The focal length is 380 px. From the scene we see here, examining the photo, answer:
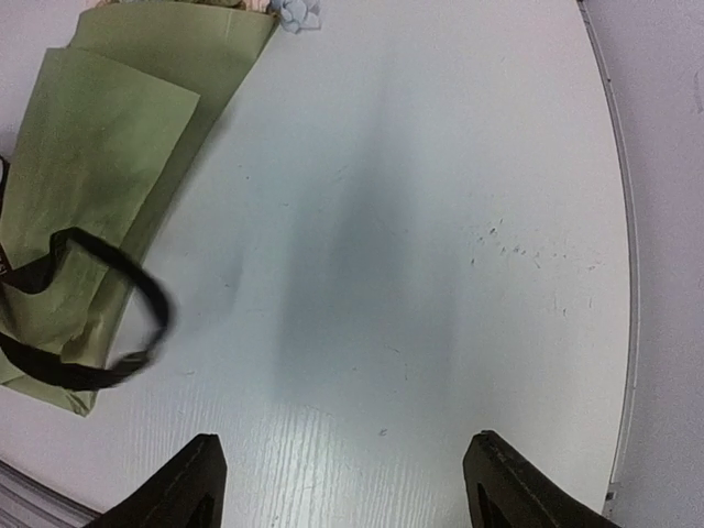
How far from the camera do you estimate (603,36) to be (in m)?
0.371

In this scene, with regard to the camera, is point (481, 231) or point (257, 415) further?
point (481, 231)

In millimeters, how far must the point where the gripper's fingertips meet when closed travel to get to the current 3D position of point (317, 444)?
184

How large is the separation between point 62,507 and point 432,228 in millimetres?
412

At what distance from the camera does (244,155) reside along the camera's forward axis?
0.306 meters

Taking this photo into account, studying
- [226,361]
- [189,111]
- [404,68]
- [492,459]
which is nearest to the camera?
[492,459]

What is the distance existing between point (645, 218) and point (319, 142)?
0.331 metres

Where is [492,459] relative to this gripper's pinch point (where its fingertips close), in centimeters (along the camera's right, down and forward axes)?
(3.6, -0.1, -0.9)

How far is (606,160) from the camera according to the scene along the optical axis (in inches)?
12.68

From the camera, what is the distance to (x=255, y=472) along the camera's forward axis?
250mm

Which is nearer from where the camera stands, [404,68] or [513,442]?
[513,442]

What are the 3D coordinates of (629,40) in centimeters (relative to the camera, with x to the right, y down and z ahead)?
(36.2, -28.4, 32.5)

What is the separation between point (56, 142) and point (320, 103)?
0.775 ft

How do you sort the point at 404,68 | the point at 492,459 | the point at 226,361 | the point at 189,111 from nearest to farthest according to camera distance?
the point at 492,459 < the point at 189,111 < the point at 226,361 < the point at 404,68

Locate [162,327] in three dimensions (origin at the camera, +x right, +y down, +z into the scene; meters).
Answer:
(-0.143, 0.049, 0.272)

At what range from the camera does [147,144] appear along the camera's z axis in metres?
0.242

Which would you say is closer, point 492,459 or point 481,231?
point 492,459

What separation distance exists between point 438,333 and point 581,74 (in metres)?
0.354

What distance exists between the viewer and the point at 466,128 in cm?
32.0

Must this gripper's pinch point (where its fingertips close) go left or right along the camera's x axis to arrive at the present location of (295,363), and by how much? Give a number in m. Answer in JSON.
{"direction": "left", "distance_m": 0.038}

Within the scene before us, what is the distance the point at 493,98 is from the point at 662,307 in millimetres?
261

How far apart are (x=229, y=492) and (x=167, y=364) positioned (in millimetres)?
110

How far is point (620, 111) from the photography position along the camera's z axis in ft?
1.100

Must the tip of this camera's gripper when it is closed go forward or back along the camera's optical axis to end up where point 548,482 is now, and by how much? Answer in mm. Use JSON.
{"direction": "back", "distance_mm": 27}

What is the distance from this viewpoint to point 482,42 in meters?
0.349

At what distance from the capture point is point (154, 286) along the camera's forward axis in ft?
0.915

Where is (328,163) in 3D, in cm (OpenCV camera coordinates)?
(-1.3, -8.4, 30.7)
